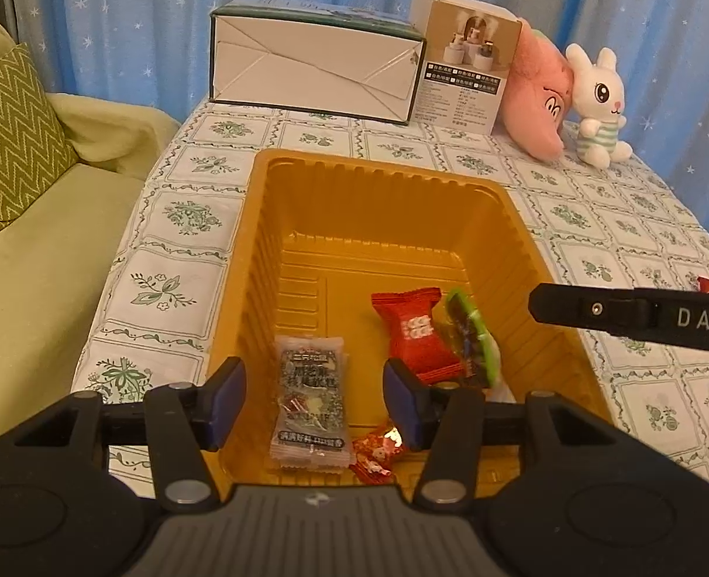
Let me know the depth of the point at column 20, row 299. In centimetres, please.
I'd estimate 63.3 centimetres.
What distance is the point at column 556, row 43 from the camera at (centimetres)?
It's roughly 67.1 centimetres from the lens.
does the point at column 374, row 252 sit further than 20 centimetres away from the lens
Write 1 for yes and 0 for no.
1
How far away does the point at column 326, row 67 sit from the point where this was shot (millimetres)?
It's about 504 millimetres away.
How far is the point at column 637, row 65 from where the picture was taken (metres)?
Its depth is about 0.692 metres.
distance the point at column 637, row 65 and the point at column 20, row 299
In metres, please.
1.317 metres
